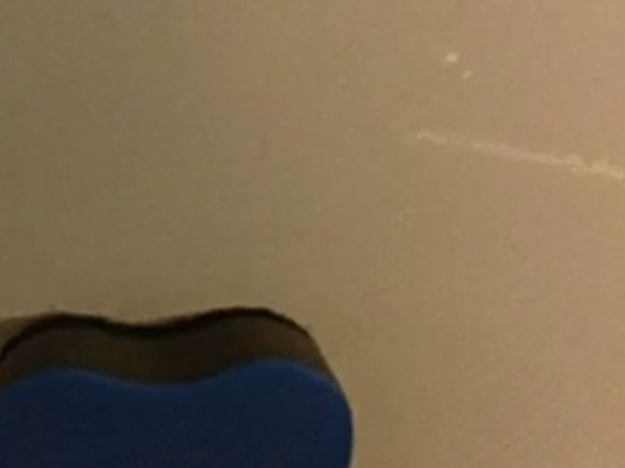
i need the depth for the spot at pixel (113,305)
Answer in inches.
3.7 inches

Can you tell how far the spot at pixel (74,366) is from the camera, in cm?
7.8 centimetres

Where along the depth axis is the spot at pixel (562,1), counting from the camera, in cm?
8.7 centimetres

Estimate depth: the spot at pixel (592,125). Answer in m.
0.094 metres

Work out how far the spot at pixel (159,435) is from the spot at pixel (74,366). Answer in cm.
1.1 centimetres

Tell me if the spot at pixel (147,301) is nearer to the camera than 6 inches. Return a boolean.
True

